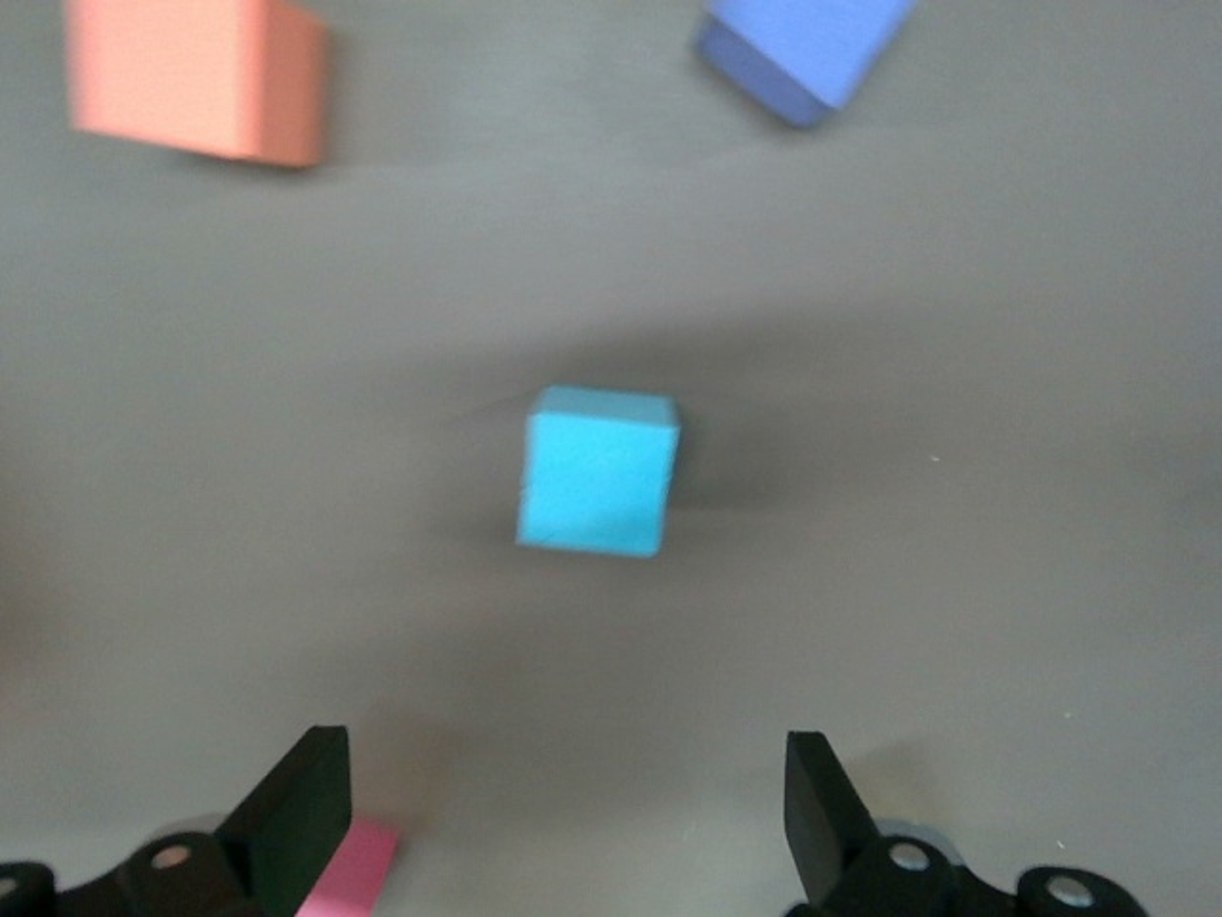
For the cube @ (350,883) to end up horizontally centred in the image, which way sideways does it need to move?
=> right
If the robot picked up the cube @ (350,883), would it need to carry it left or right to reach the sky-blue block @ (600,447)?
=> right
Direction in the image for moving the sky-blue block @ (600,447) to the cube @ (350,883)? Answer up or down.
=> down
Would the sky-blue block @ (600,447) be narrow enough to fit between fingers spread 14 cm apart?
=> yes
